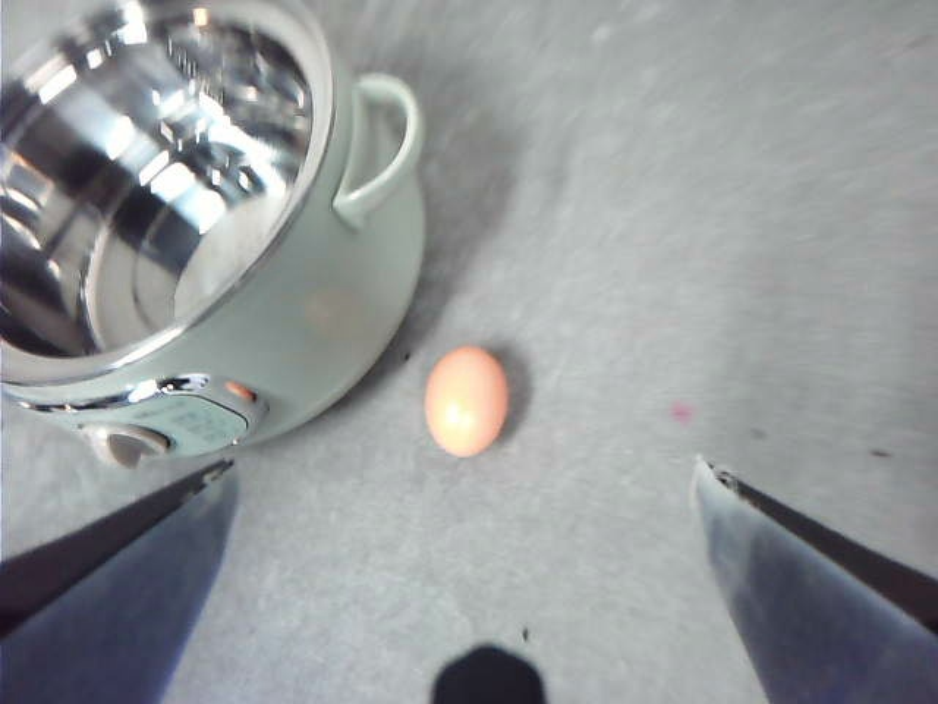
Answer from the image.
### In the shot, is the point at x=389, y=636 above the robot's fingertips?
No

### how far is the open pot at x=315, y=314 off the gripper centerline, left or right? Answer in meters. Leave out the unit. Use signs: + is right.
-0.077

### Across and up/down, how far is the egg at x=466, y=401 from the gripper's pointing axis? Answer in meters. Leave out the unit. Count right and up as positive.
-0.006, -0.071

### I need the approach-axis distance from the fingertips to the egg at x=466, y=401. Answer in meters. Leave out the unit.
0.185

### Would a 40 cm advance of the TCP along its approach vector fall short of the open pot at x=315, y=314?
No

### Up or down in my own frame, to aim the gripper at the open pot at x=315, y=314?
down

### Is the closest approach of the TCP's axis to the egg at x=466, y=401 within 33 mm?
No

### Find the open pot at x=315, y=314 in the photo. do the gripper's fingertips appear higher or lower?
Lower

